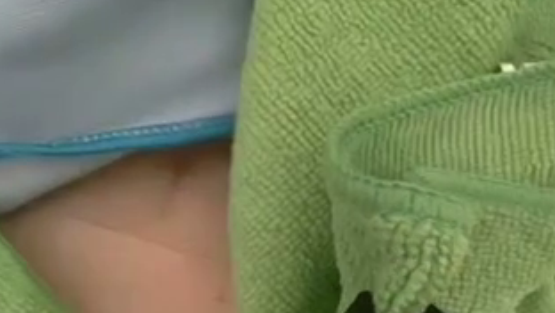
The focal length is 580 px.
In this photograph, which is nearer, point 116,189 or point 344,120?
point 344,120

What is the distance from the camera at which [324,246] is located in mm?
122

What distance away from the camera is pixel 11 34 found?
139mm

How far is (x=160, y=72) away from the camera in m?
0.15

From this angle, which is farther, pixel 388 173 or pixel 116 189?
pixel 116 189

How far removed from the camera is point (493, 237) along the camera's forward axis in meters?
0.10

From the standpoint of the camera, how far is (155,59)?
0.15m

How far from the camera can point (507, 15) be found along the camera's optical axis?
12.5 cm

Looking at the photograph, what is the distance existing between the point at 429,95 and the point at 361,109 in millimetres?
14

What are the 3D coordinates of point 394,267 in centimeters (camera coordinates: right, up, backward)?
(1.9, -1.8, -9.3)

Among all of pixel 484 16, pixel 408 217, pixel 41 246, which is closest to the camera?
pixel 408 217

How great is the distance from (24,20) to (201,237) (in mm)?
70

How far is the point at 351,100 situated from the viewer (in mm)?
126

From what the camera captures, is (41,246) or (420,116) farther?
(41,246)

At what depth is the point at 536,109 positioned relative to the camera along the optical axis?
112 millimetres

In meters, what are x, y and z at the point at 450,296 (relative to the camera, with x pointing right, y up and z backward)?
(0.031, -0.025, -0.097)

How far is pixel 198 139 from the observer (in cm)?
15.4

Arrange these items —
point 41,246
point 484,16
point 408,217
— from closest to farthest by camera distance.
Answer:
point 408,217, point 484,16, point 41,246

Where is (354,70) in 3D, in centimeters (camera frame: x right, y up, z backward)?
(1.7, 1.8, -12.6)

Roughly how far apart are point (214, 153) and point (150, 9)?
44 mm

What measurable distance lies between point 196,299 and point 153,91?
0.191 feet

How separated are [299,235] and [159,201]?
59 millimetres

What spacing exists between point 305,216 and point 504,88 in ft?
0.16
